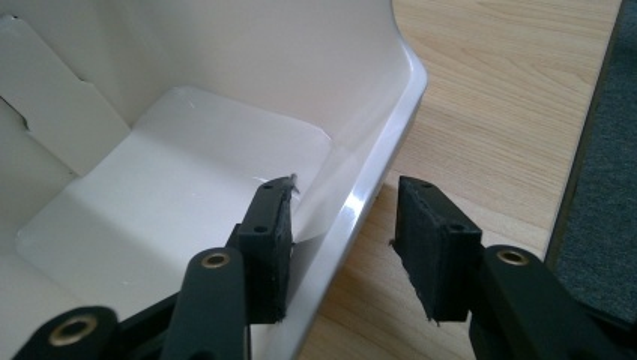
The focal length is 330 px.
> What's the 3D distance the spot at pixel (x=184, y=201) to the spot at pixel (x=113, y=47)?
(1) 21 cm (2) 10 cm
2
> Between the spot at pixel (x=137, y=174) and the spot at pixel (x=184, y=135), what's the distance? Roughly is fine.
3 cm
> From the camera's point of view, how much farther is the spot at pixel (x=60, y=167) than the spot at pixel (x=287, y=38)?
(1) 3 cm (2) 1 cm
1
> Camera-to-spot at pixel (x=113, y=47) range?
(1) 18 cm (2) 59 cm (3) 33 cm (4) 105 cm
1
> Estimate depth: the spot at pixel (x=289, y=150).
(1) 18 cm (2) 27 cm
1
